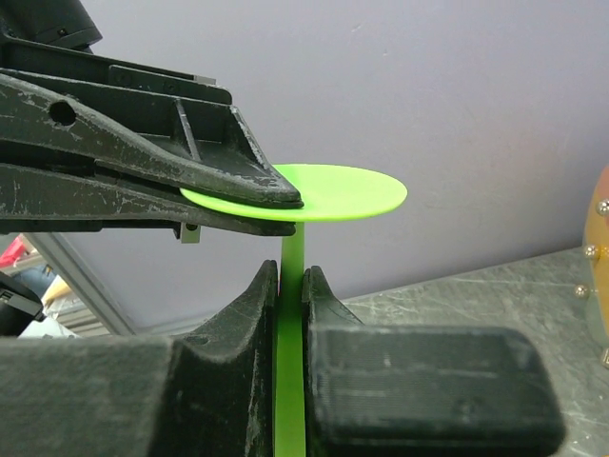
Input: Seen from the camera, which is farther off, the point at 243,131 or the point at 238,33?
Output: the point at 238,33
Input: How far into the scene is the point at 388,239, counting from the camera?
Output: approximately 27.0 inches
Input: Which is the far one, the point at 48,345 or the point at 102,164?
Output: the point at 102,164
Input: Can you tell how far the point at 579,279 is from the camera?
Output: approximately 24.6 inches
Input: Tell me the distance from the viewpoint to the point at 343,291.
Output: approximately 29.6 inches
